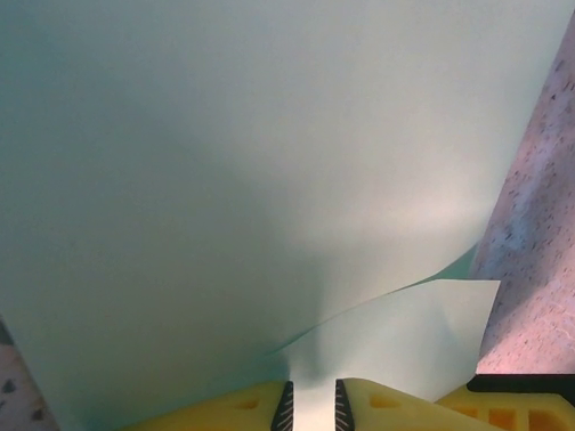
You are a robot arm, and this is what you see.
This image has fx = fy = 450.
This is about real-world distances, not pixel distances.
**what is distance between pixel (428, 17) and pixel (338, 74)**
0.8 inches.

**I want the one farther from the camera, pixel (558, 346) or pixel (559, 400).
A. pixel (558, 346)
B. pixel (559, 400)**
A

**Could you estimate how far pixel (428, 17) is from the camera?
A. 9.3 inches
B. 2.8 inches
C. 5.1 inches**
B

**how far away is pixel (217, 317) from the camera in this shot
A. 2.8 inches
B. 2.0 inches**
A

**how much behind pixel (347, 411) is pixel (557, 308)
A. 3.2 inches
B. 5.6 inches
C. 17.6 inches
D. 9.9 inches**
B

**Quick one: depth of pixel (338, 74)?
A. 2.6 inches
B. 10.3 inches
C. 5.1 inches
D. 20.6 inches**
A

